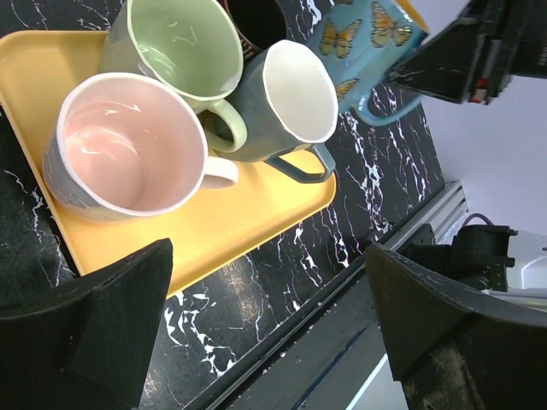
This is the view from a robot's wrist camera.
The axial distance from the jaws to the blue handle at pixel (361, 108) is 23.3cm.
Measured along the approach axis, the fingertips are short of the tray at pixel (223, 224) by 11.9cm.
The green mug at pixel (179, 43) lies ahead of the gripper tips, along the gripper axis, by 19.9cm.
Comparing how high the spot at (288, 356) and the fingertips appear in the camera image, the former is lower.
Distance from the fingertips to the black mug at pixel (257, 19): 24.4cm.
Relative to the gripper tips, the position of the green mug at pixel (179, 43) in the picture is higher.
